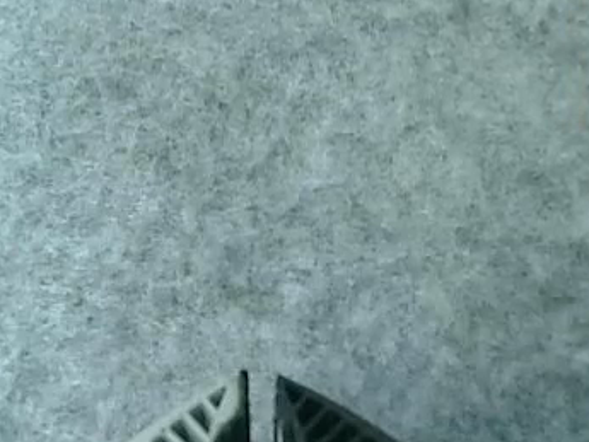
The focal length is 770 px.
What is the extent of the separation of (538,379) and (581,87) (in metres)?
0.073

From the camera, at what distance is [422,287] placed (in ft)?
0.549

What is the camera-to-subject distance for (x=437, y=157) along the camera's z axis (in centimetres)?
18.1

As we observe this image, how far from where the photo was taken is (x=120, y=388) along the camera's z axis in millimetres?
162

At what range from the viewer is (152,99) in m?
0.193

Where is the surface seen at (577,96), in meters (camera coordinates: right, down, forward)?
(0.068, -0.030, 0.184)

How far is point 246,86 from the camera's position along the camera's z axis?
0.193m

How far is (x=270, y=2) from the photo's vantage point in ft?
0.665

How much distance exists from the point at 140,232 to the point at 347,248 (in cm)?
4.7

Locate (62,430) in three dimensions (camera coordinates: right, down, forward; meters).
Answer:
(-0.048, 0.043, 0.159)

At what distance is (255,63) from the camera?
19.5 cm

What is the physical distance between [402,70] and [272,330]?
0.238 ft

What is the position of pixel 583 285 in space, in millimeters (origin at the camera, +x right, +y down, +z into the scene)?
(63, 14, 165)

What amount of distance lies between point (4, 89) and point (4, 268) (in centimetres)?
4.8

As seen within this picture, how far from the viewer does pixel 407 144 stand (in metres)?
0.183

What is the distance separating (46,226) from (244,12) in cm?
7.3

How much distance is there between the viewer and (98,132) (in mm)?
190

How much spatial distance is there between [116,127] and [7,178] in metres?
0.028
